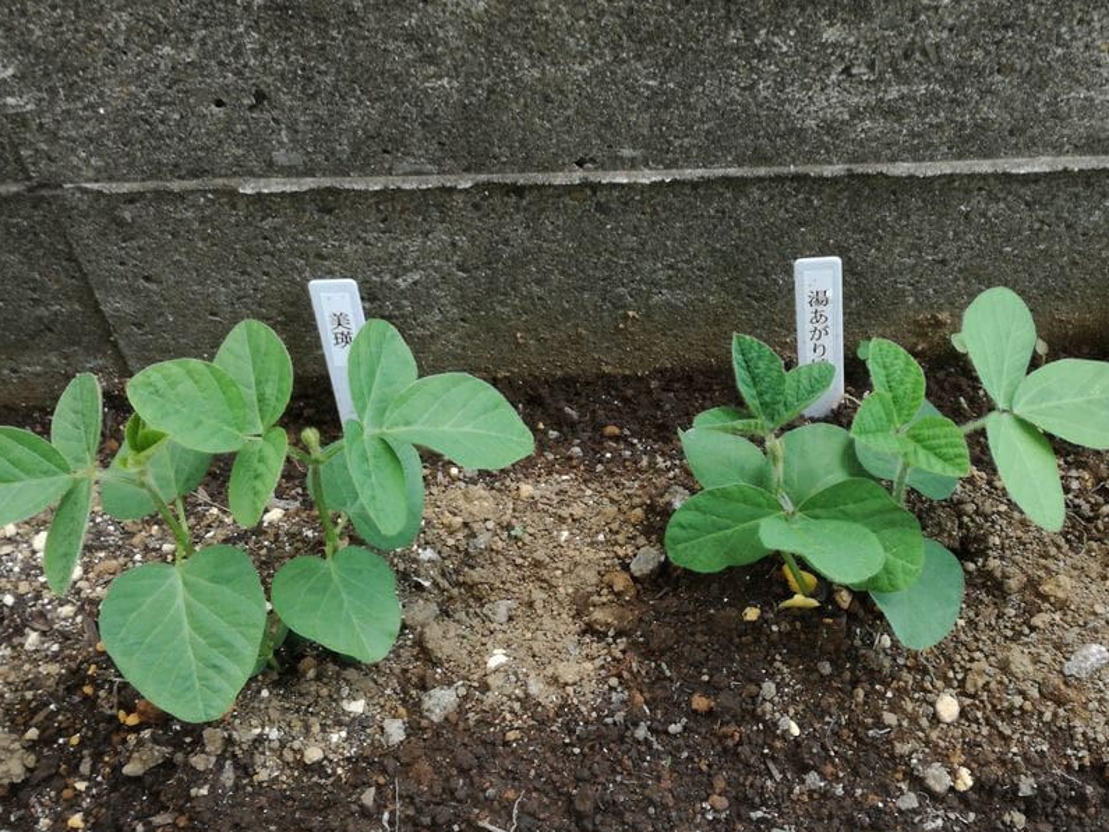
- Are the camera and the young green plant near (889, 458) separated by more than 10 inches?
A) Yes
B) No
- A
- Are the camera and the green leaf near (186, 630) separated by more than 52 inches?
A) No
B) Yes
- A
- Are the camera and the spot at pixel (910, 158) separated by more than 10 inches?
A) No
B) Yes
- B
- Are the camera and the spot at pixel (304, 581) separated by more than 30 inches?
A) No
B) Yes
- A
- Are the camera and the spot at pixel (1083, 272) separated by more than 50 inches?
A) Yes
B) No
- B
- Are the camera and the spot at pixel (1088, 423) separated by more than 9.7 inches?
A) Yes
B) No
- A
